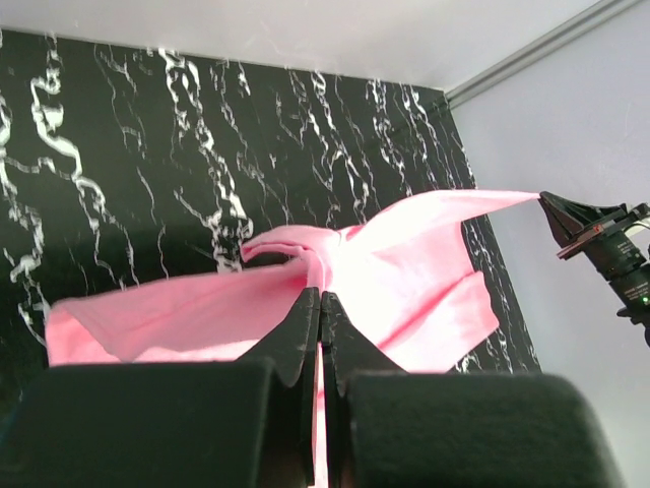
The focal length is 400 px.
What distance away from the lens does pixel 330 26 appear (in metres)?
0.475

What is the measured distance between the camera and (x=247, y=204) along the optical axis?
0.439 meters

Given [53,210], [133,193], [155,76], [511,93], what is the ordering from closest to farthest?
1. [53,210]
2. [133,193]
3. [155,76]
4. [511,93]

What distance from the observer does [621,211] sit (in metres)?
0.576

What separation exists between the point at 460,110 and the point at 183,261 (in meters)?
0.711

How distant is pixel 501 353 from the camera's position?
718 mm

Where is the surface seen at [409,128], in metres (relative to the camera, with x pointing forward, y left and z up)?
(0.704, -0.148, 0.212)

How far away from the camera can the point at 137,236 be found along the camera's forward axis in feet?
1.162

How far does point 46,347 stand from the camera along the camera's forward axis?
292 millimetres

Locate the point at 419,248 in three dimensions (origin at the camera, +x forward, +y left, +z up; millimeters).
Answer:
(630, -148, -1)

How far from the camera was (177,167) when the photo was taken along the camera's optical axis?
1.299 feet

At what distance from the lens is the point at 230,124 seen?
0.451 meters

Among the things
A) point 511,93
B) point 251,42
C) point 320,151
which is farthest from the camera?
point 511,93

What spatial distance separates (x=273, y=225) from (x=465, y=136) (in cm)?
57.0

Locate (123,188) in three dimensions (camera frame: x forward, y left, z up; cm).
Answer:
(35.7, 18.4, 5.4)

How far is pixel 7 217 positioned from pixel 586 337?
915mm

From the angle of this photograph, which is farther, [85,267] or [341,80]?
[341,80]

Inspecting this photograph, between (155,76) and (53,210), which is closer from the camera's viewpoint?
(53,210)

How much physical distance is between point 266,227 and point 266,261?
0.041 meters

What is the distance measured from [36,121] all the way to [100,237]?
0.107 m

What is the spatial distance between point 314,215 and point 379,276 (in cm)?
12.9

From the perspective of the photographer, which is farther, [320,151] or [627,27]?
[627,27]

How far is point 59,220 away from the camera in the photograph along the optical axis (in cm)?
31.7
